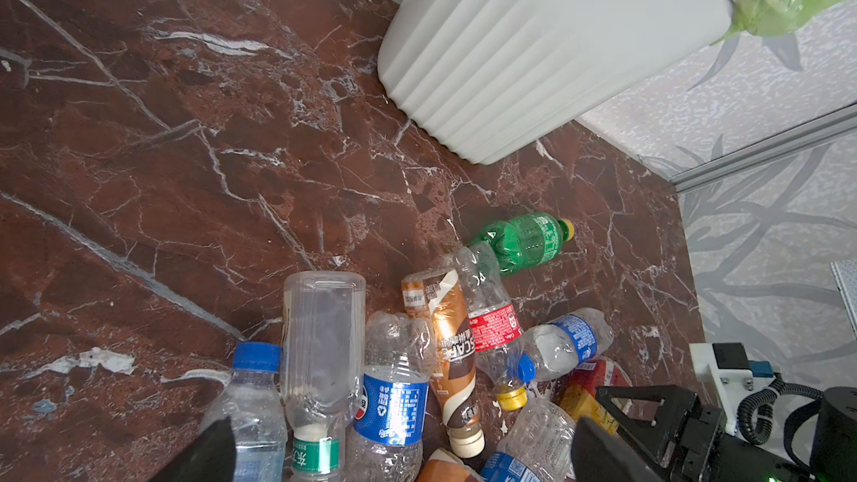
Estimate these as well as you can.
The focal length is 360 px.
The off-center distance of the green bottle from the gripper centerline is 0.148 m to the right.
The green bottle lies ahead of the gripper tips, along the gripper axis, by 0.304 m.
